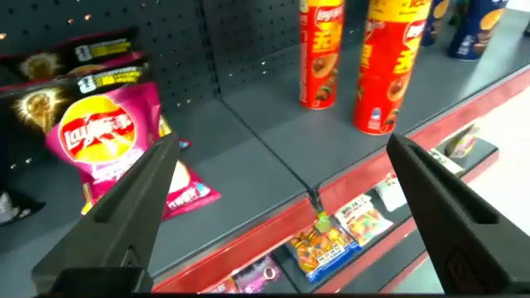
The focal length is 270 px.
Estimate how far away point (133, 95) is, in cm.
33.6
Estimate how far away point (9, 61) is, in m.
0.354
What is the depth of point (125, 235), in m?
0.077
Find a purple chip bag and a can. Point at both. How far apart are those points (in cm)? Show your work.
Purple chip bag: at (262, 272), depth ~ 66.6 cm
Can: at (394, 27), depth ~ 32.1 cm
Gap in the image plane ~ 47.4 cm
Depth gap = 66.6 - 32.1 = 34.5 cm
Straight-line distance = sqrt(gap in the image plane**2 + depth gap**2) = sqrt(47.4**2 + 34.5**2) = 58.6 cm
